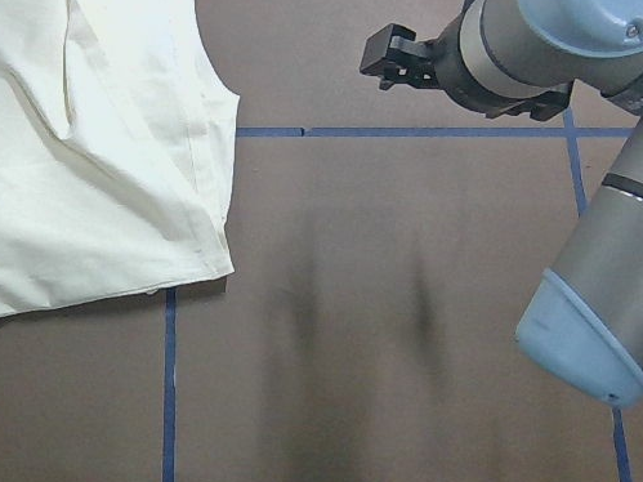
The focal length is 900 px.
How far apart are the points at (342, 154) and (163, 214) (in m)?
0.190
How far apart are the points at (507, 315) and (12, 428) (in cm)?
45.9
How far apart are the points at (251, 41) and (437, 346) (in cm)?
36.2
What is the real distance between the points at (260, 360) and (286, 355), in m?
0.024
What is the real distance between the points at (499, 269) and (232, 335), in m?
0.262
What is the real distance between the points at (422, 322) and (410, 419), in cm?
9.1
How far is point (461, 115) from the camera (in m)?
0.908
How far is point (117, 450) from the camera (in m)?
0.789
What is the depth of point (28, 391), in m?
0.808
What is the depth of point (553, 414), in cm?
79.9
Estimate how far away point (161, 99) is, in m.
0.902
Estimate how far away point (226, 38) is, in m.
0.936
